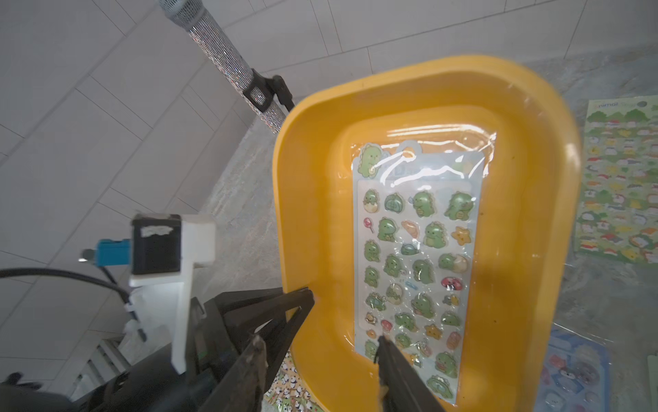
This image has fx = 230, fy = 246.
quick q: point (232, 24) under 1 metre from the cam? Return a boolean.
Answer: true
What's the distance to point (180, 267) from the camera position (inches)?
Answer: 5.9
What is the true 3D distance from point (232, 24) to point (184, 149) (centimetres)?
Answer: 32.2
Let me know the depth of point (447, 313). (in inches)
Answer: 6.3
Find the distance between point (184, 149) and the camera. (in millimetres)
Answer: 639
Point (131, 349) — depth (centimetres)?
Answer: 49.0
